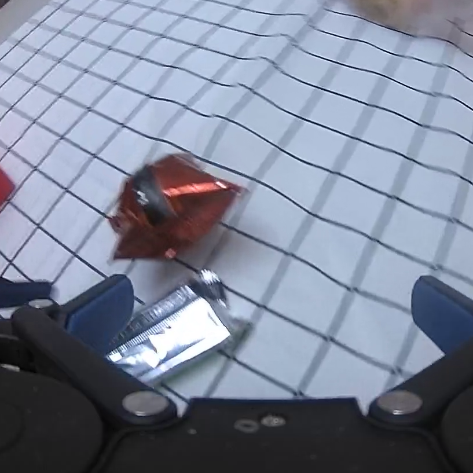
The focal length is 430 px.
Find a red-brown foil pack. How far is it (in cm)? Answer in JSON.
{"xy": [169, 204], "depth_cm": 23.8}
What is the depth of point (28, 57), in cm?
43.0
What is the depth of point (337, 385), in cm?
23.2
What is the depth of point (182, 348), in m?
0.231
